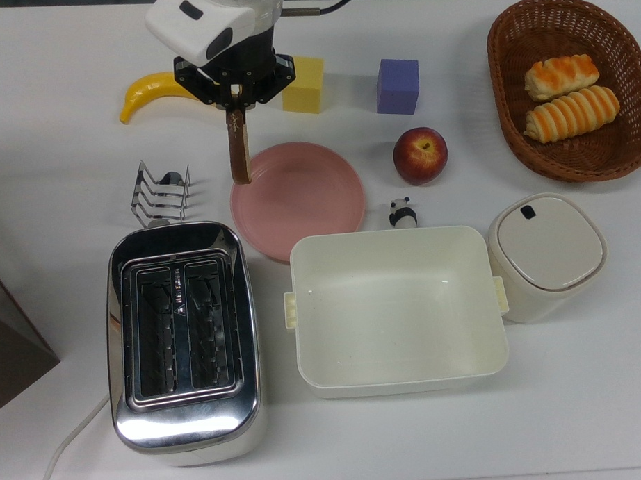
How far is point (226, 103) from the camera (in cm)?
70.0
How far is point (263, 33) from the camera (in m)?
0.586
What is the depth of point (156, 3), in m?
0.533
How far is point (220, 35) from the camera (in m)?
0.533
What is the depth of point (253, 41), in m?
0.585
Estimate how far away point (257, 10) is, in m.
0.542
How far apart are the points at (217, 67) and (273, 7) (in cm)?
11.7
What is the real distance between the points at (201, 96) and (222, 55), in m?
0.095
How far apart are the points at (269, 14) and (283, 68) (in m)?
0.115
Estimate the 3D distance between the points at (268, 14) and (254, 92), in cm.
15.3
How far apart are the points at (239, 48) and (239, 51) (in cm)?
0.5
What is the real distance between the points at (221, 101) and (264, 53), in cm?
10.4
